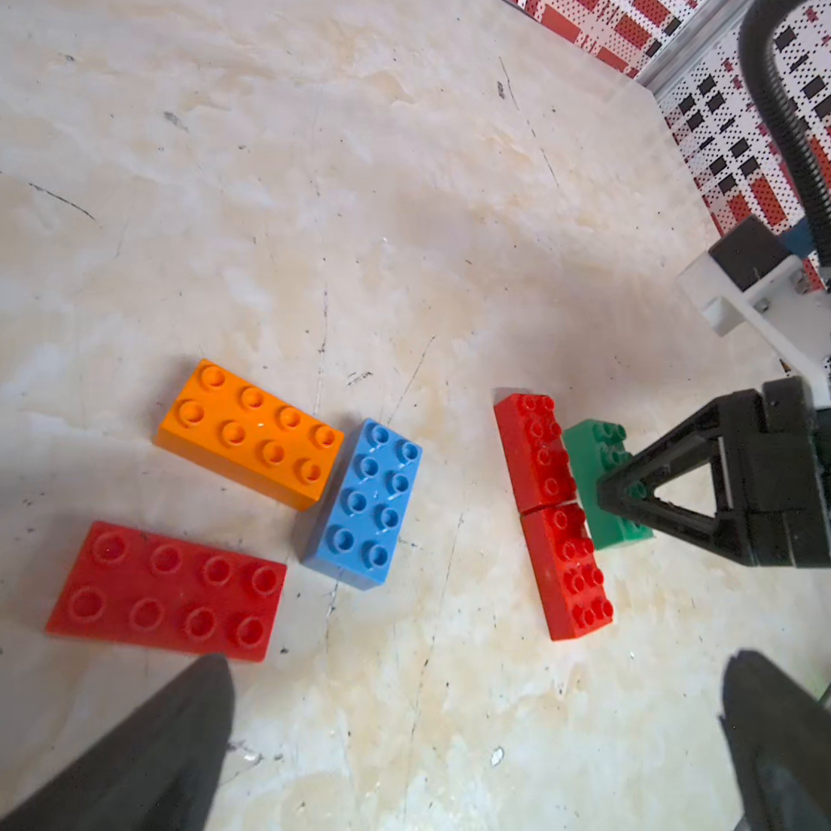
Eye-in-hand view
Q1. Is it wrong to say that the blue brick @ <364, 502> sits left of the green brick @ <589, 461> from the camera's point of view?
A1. no

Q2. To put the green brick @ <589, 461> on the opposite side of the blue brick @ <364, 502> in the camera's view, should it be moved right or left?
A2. left

